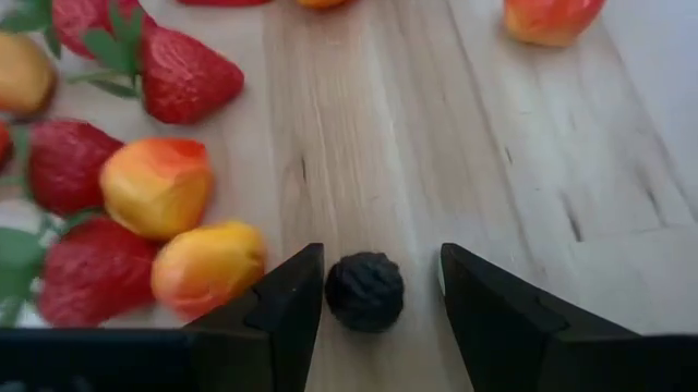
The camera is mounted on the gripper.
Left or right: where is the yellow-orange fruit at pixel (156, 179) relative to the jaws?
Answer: Left.
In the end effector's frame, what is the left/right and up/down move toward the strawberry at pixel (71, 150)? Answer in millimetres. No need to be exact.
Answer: 92 millimetres left and 32 millimetres up.
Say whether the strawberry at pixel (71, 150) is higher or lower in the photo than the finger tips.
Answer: Higher.
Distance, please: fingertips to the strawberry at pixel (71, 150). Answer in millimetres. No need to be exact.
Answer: Around 98 millimetres.
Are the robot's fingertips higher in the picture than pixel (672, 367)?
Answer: Yes.
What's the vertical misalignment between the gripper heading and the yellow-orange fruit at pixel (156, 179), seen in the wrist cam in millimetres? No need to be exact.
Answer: 26 millimetres up.
